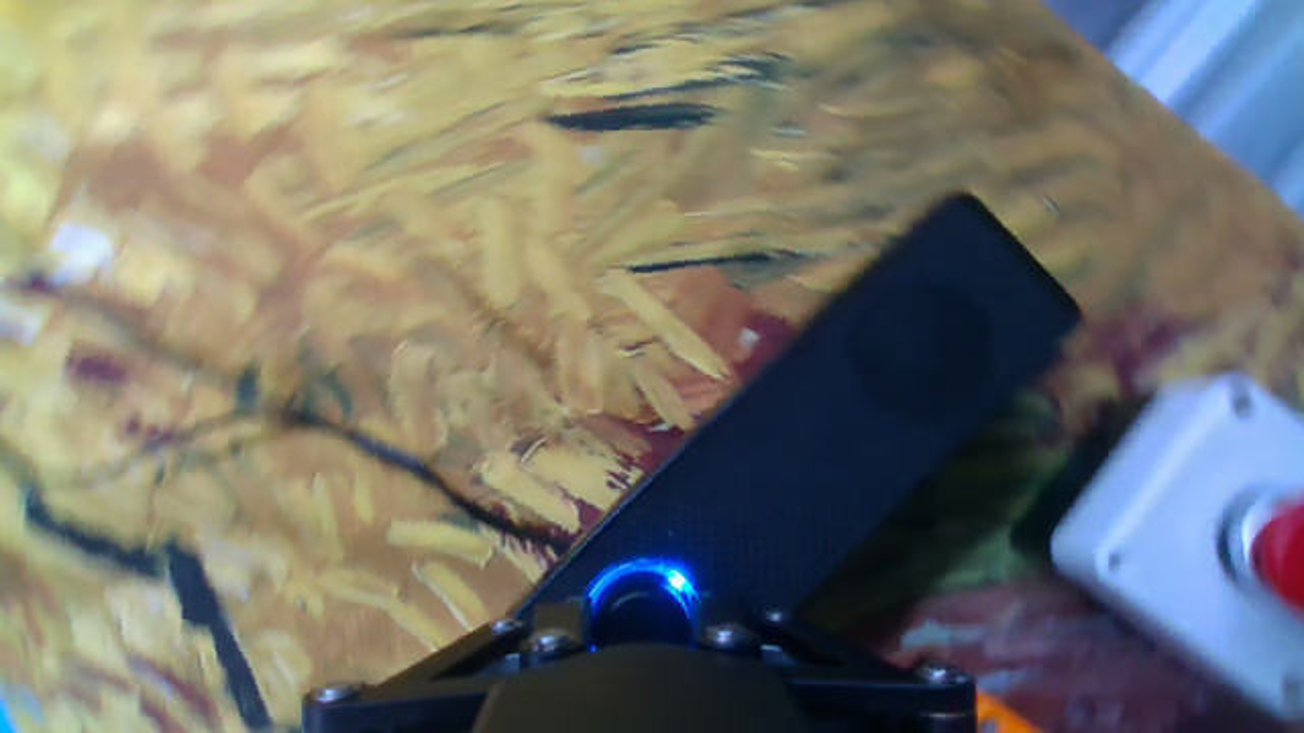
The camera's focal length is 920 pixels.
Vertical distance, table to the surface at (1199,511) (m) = 0.064
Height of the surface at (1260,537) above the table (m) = 0.074
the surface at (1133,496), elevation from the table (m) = 0.057
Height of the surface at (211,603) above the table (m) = 0.000
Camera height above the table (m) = 0.318
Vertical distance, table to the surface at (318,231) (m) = 0.000
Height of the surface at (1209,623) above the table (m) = 0.064
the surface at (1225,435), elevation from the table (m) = 0.064
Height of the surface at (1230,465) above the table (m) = 0.065
